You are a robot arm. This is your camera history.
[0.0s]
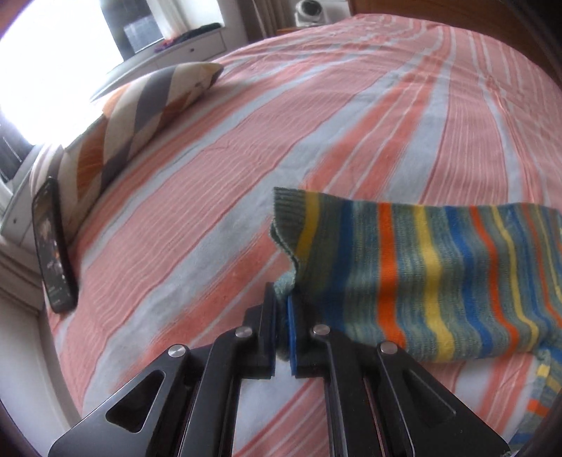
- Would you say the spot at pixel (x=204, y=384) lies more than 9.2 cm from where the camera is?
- no
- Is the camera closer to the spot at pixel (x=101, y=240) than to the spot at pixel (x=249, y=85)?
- yes
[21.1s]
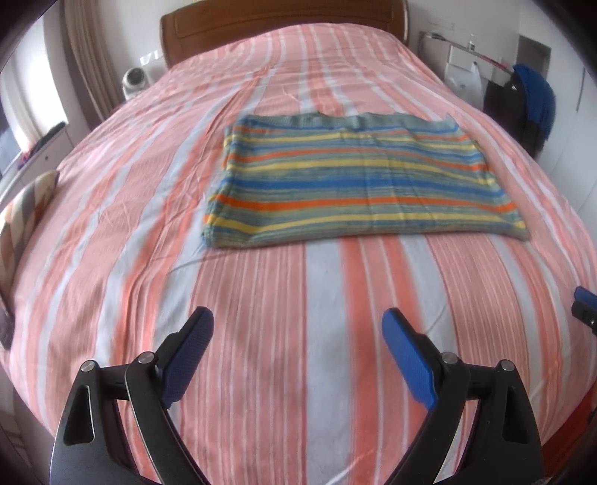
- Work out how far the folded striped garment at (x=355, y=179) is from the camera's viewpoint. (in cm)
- 23.2 cm
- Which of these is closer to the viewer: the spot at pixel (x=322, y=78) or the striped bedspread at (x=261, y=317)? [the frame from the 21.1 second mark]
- the striped bedspread at (x=261, y=317)
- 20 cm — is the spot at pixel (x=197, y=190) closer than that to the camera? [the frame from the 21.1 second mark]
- no
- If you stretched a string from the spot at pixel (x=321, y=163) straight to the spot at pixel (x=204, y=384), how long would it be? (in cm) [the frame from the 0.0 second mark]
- 15.6 cm
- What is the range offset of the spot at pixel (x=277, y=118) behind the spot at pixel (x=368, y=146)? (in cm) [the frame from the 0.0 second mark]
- 4.2 cm
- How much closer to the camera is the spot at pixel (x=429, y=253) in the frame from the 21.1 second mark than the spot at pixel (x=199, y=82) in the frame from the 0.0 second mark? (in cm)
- 7.1 cm
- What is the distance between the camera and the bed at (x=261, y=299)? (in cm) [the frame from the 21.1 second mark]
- 16.0 cm
